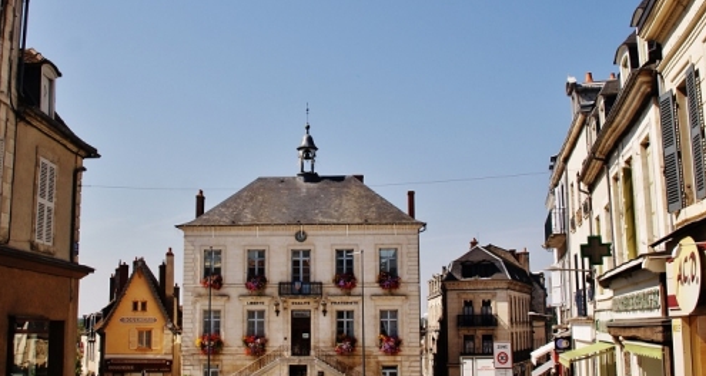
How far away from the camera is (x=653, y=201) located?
50.8ft

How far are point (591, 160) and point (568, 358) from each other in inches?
199

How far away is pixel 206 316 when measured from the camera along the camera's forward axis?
158ft

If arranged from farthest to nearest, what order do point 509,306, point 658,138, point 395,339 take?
point 509,306, point 395,339, point 658,138

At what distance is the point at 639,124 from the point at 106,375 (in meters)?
43.5

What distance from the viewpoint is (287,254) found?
48769mm

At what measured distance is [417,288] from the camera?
158ft

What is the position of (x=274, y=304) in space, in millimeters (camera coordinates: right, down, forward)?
(-4430, 6539, 48181)

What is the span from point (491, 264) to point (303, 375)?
20.5 metres

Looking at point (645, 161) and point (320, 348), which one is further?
point (320, 348)

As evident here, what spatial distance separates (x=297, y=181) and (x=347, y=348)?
11.2 m

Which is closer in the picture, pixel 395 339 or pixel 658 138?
pixel 658 138

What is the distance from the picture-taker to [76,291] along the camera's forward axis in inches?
757

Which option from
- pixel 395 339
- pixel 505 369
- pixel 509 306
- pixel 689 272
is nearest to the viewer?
pixel 689 272

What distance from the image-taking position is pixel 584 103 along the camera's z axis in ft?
91.0

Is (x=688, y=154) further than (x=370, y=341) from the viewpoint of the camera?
No

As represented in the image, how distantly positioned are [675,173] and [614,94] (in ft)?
25.6

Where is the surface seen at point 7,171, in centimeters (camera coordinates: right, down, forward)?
(-638, -30, 1553)

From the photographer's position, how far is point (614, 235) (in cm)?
1975

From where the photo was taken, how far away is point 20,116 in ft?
52.9

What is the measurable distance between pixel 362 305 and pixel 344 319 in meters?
1.33

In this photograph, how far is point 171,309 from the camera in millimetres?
56778

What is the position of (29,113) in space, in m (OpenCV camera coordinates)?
(-6.31, -1.46, 16.35)
